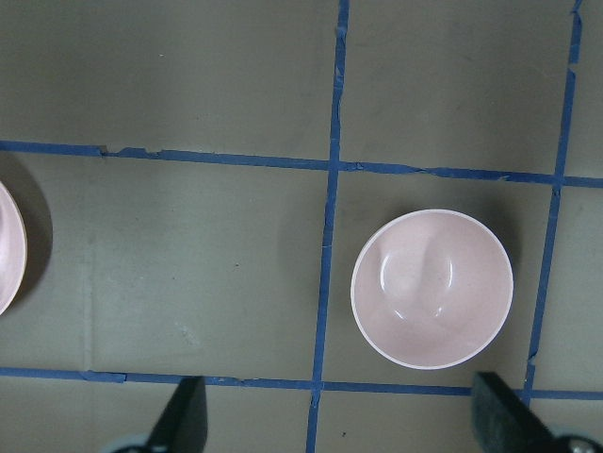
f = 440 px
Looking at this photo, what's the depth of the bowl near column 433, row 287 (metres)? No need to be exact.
Somewhere near 0.46 metres.

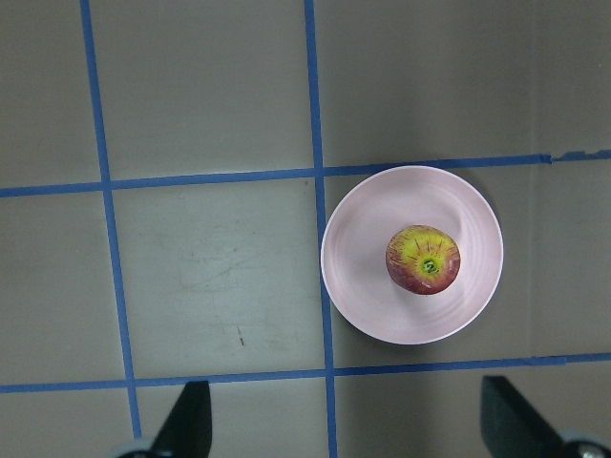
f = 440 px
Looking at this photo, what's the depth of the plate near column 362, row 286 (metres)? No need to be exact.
Somewhere near 0.51 metres.

